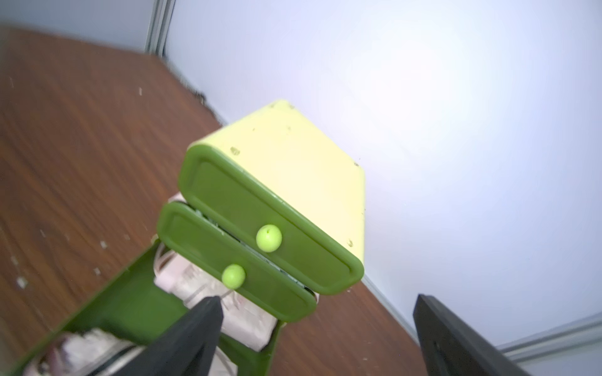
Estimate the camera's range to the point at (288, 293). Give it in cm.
24.2 cm

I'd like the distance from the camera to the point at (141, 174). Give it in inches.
15.2 in

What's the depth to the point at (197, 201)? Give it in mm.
202 mm

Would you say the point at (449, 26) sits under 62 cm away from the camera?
yes

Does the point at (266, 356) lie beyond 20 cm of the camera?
yes

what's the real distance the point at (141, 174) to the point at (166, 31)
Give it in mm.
474 mm

